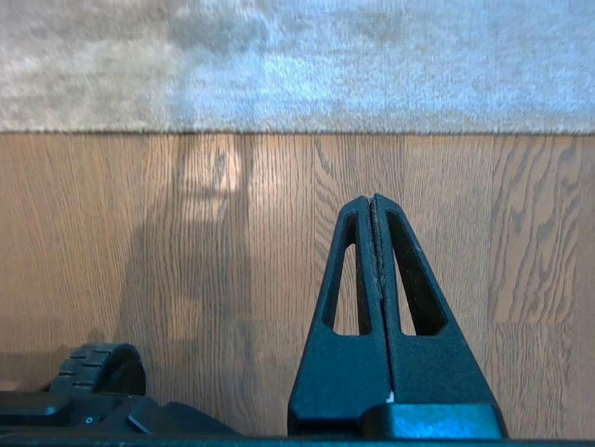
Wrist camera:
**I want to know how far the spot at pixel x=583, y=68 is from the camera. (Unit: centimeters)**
50.5 centimeters.

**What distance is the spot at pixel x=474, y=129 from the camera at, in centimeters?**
52.7 centimeters.

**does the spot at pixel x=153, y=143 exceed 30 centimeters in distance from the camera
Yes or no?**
Yes.

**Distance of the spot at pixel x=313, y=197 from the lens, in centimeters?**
56.9 centimeters.

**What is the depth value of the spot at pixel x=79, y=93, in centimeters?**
58.8 centimeters.

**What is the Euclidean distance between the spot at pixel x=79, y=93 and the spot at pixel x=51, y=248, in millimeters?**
227 millimeters.

